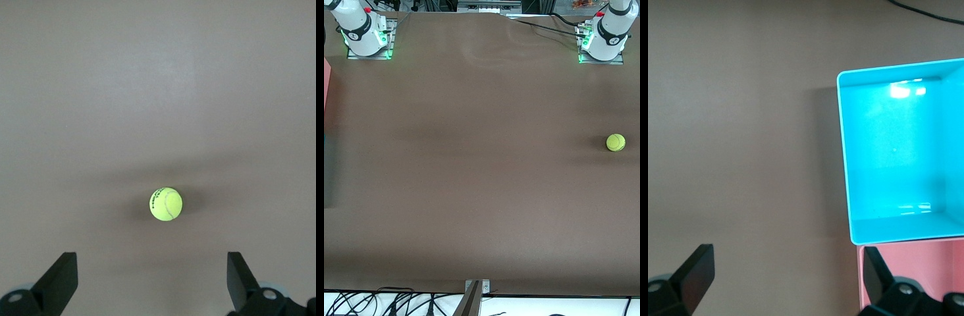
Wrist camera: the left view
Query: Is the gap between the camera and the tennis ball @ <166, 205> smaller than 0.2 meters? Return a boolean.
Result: false
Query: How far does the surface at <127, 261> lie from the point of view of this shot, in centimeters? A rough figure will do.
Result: approx. 57 centimeters
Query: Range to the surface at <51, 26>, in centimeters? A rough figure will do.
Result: approx. 48 centimeters
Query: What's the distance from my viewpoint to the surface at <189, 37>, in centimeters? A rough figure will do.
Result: approx. 48 centimeters
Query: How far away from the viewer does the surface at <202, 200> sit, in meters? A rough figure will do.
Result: approx. 0.54 meters
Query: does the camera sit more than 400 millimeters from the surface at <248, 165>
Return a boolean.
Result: true
